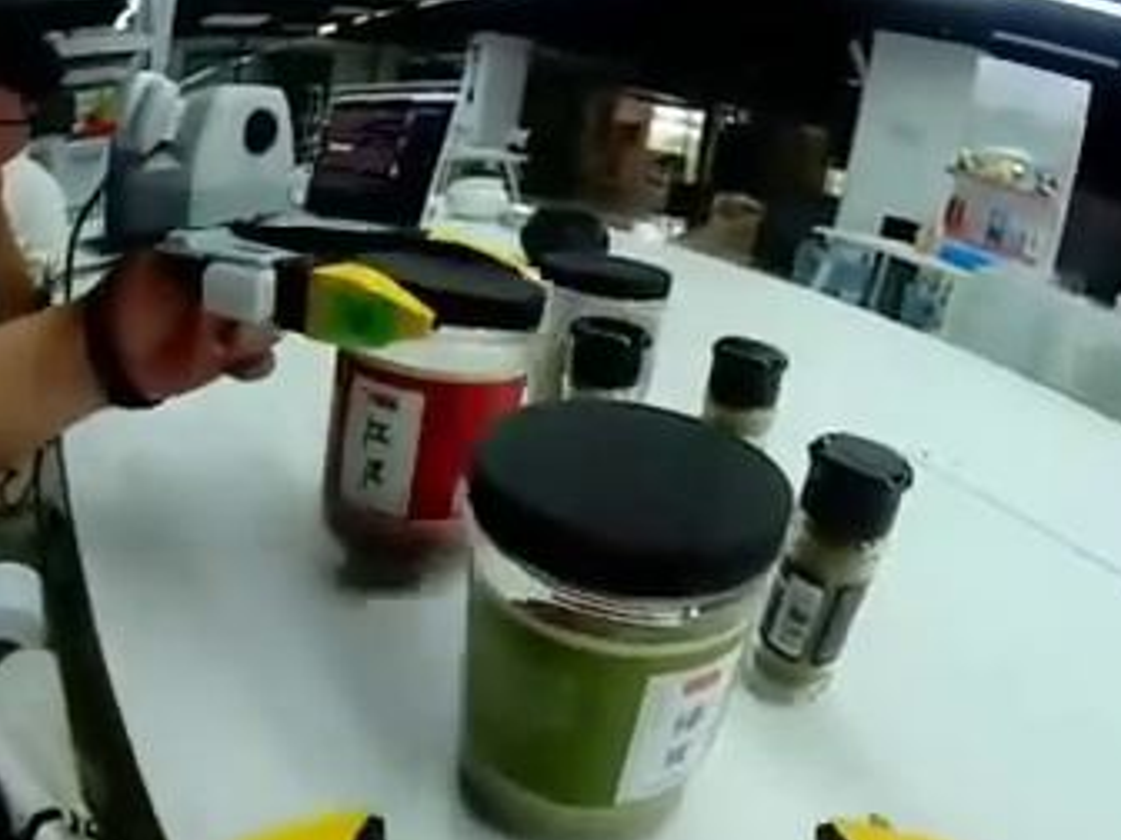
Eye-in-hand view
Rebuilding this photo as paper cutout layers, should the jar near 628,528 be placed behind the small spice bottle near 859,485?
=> no
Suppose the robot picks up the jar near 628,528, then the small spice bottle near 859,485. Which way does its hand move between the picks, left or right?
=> right
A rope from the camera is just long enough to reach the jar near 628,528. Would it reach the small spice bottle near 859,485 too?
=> no
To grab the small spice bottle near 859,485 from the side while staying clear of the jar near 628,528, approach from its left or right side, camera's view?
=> right
